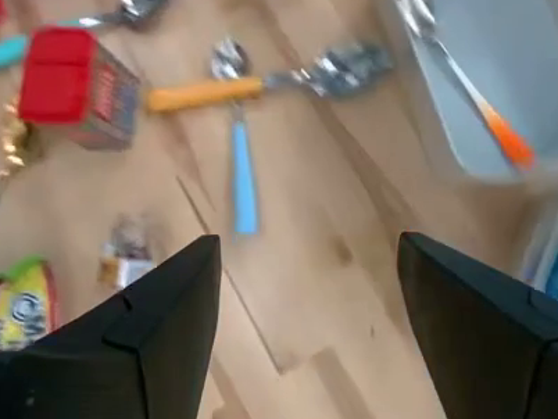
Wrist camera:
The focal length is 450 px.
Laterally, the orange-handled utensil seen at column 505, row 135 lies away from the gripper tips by 15 cm to the right.
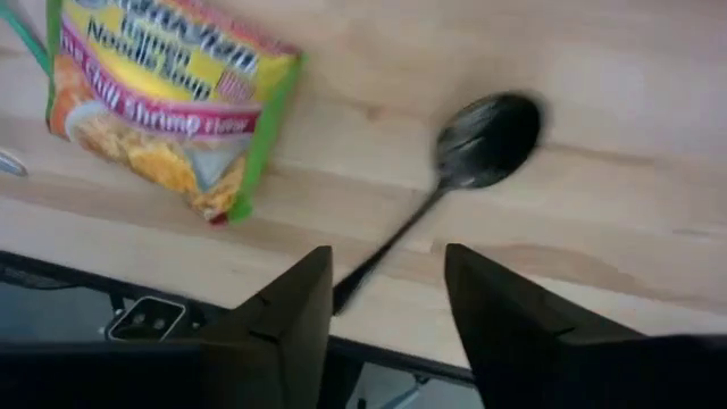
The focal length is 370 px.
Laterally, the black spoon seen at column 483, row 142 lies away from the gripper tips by 5 cm to the right.
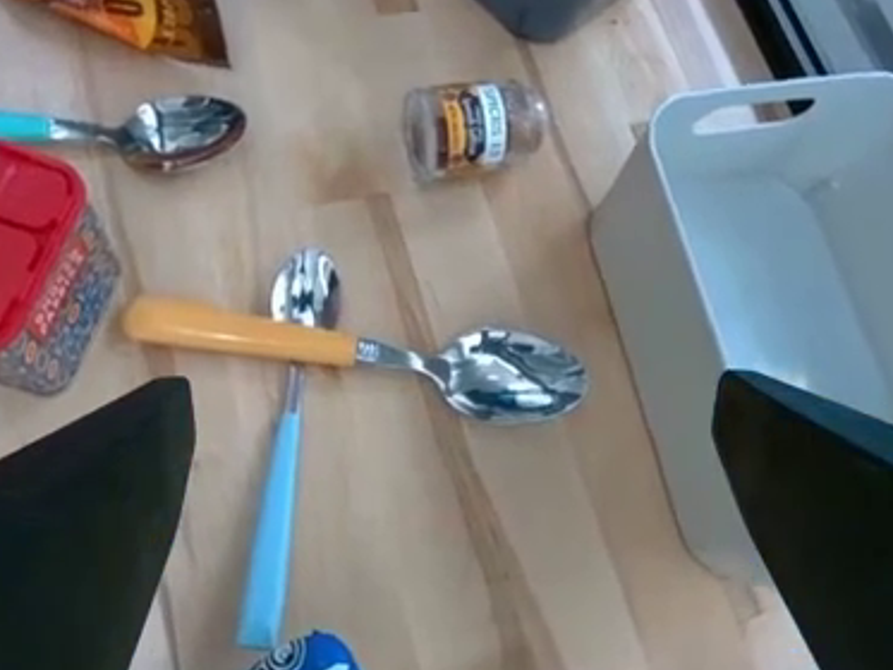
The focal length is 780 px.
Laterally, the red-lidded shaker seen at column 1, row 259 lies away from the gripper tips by 14 cm to the left.
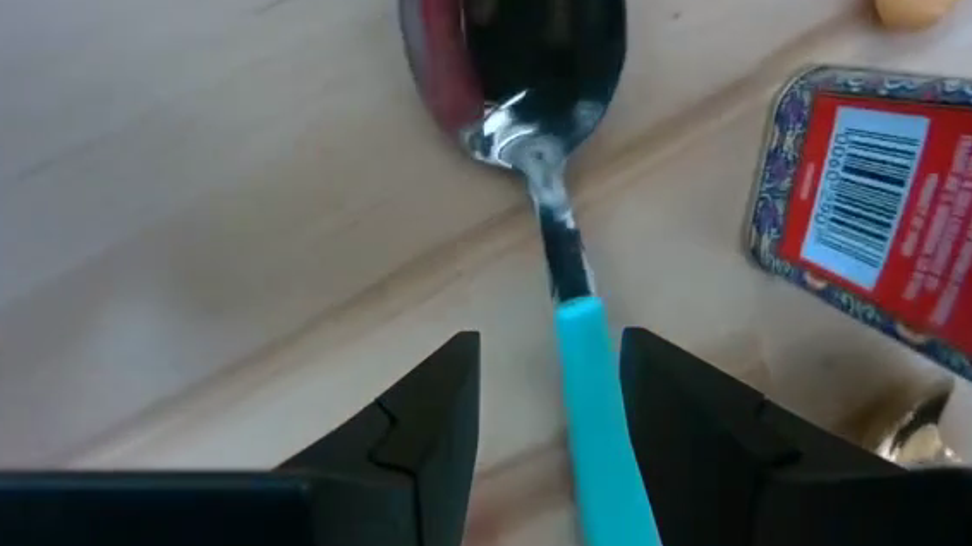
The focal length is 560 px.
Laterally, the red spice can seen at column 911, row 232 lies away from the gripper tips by 5 cm to the right.
